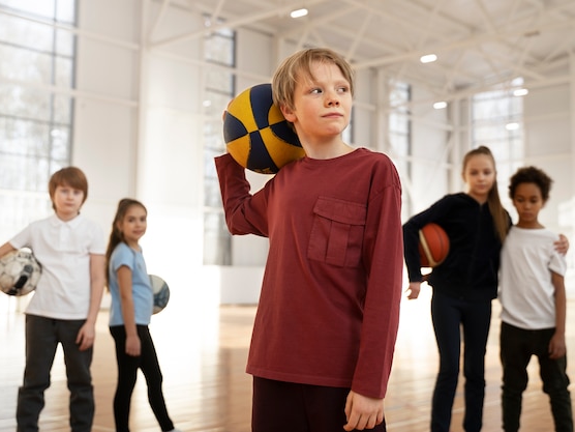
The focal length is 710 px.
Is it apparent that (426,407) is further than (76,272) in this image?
Yes

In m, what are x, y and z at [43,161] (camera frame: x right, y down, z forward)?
(-4.46, -1.00, 13.05)

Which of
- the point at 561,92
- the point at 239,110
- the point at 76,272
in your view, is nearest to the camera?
the point at 239,110

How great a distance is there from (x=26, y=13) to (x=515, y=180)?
37.9 ft

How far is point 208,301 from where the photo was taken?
15.2 m

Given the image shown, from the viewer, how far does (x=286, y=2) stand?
14.5 metres

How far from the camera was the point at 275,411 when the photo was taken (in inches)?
61.4

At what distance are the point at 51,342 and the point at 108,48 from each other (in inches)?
451

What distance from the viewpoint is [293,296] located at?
155cm

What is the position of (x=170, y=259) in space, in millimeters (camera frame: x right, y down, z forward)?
(-2410, 892, 14627)

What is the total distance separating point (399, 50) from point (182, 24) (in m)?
6.24

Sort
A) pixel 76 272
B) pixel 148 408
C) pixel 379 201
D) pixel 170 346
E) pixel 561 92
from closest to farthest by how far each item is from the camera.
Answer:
1. pixel 379 201
2. pixel 76 272
3. pixel 148 408
4. pixel 170 346
5. pixel 561 92

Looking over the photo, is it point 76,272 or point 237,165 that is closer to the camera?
point 237,165

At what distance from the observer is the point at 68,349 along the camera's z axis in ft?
10.5

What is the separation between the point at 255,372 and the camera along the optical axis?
5.13 feet

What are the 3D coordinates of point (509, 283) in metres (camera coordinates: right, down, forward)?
(1.05, 0.32, 3.35)

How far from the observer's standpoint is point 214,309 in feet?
47.5

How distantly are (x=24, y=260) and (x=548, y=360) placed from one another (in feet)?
7.95

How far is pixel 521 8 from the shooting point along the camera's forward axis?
1646 centimetres

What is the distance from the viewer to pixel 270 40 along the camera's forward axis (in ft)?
55.1

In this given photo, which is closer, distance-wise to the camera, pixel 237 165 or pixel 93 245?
pixel 237 165

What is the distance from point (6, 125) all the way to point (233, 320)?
17.4 ft

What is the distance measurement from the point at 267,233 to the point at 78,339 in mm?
1701
